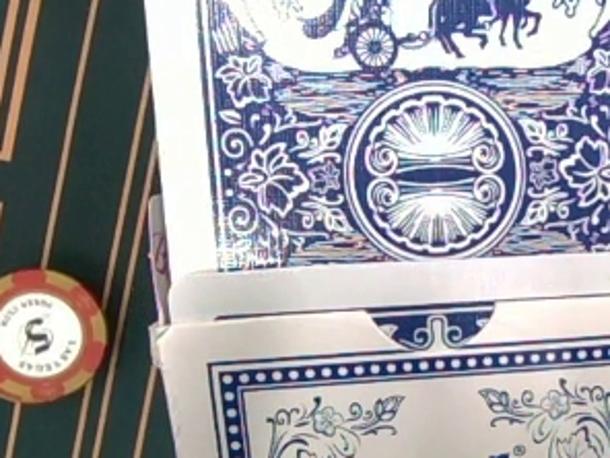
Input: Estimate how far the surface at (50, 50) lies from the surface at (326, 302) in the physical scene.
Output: 22.8 cm.
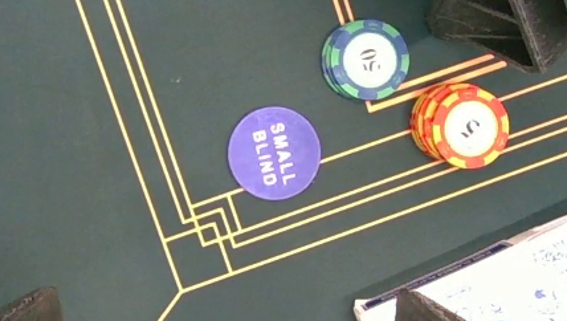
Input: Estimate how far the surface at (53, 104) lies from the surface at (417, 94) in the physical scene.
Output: 18.6 cm.
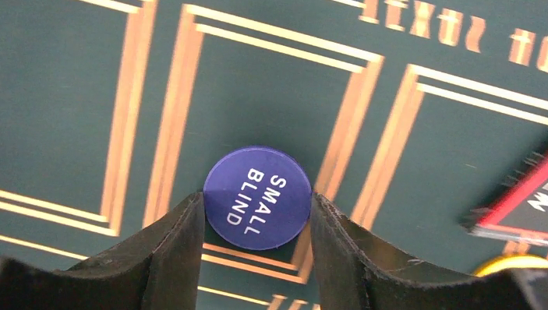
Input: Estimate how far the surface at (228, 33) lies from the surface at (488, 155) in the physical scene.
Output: 11.9 cm.
